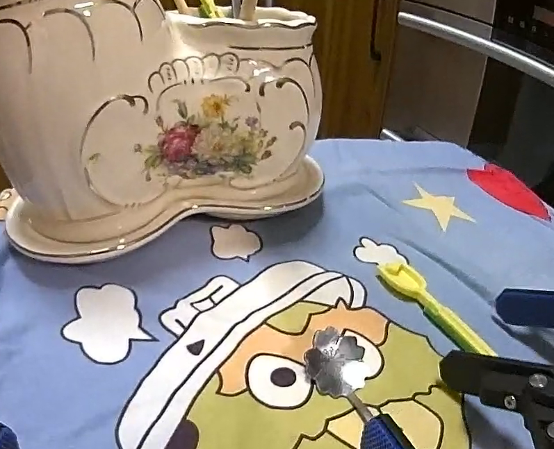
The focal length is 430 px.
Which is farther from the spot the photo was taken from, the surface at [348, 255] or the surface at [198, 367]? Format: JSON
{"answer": "surface at [348, 255]"}

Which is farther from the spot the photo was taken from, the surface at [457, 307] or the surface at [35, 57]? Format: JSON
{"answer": "surface at [457, 307]"}

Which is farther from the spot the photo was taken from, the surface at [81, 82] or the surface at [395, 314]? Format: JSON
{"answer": "surface at [395, 314]"}

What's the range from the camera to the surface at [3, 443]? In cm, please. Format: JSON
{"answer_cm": 8.1}

